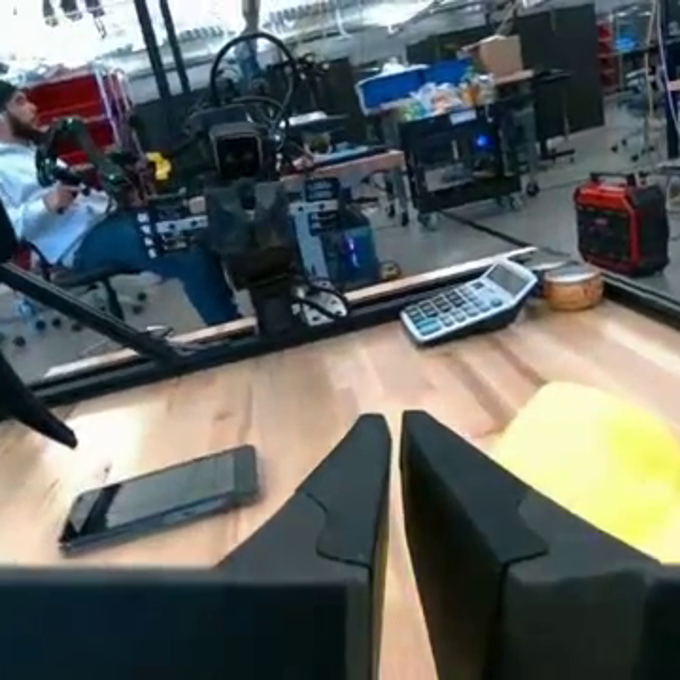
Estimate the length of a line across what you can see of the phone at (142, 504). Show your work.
True size ≈ 15.2 cm
Endpoints: (63, 528), (255, 472)
Size in pixels = √((255 - 63)² + (528 - 472)²) = 200 px
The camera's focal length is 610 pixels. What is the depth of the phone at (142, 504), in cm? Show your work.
Distance from the camera = focal length × true size / size in pixels = 610 × 15.2 / 200 = 46.4 cm
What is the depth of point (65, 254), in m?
2.74
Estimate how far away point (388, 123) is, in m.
4.44
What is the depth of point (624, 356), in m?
0.54
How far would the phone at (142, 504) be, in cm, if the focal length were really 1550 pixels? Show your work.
Distance from the camera = focal length × true size / size in pixels = 1550 × 15.2 / 200 = 117.8 cm
